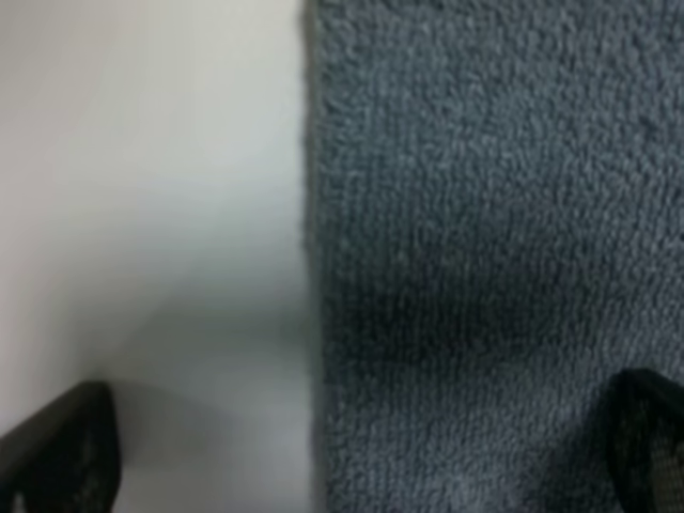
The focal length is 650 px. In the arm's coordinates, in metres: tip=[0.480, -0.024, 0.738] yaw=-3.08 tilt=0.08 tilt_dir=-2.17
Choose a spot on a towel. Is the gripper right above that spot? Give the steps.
Towel: pixel (481, 246)
Spot straight below the gripper: (358, 419)
Offset right in the picture ≈ 0.019 m
Offset up in the picture ≈ 0.034 m
Picture right, in the arm's axes = (cos(yaw), sin(yaw)) = (cos(-3.08), sin(-3.08)) = (-0.998, -0.062)
Picture up, in the arm's axes = (-sin(yaw), cos(yaw)) = (0.062, -0.998)
Move = offset right × picture right + offset up × picture up = 0.019 × (-0.998, -0.062) + 0.034 × (0.062, -0.998) = (-0.017, -0.035) m
Target = tip + move = (0.480, -0.024) + (-0.017, -0.035) = (0.463, -0.059) m
Distance to move = √((-0.017)² + (-0.035)²) = 0.039 m
Lined up (within 0.02 m)? 0.039 ≥ 0.02, so no
